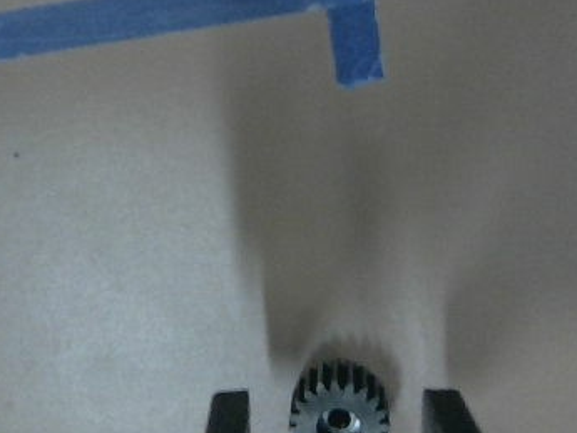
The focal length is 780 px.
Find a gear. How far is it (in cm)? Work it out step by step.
Pixel: (338, 415)
Edges: (291, 414), (388, 414)
Apparent span = 388 - 291 = 97 px
Actual span ≈ 2.1 cm
Depth = focal length · actual span / apparent span = 780 · 2.1 / 97 = 16.9 cm
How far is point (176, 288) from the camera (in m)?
0.175
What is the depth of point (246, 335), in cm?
17.6
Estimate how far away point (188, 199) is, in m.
0.171
